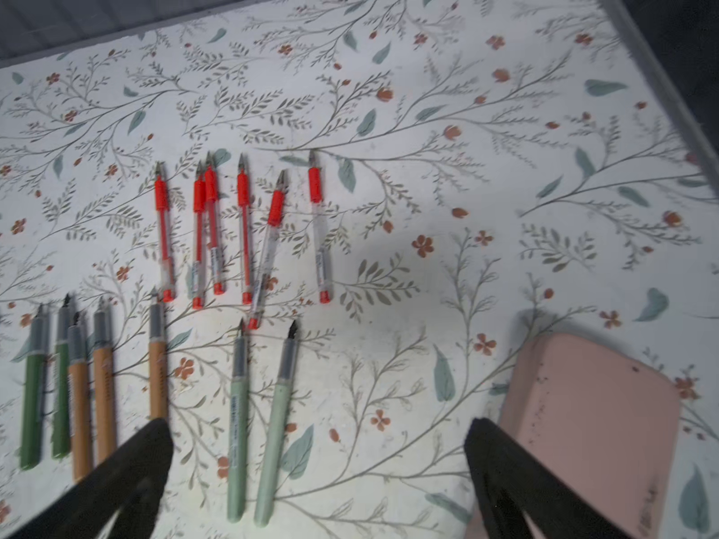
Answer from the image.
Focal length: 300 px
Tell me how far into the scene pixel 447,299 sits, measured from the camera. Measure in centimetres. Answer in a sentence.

From the lens, pixel 447,299 is about 23.6 centimeters away.

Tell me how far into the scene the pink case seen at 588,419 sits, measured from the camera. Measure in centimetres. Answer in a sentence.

From the lens, the pink case seen at 588,419 is about 18.3 centimeters away.

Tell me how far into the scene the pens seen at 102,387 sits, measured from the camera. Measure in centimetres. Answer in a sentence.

From the lens, the pens seen at 102,387 is about 21.4 centimeters away.

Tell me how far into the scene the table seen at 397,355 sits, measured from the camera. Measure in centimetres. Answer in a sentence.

From the lens, the table seen at 397,355 is about 22.5 centimeters away.

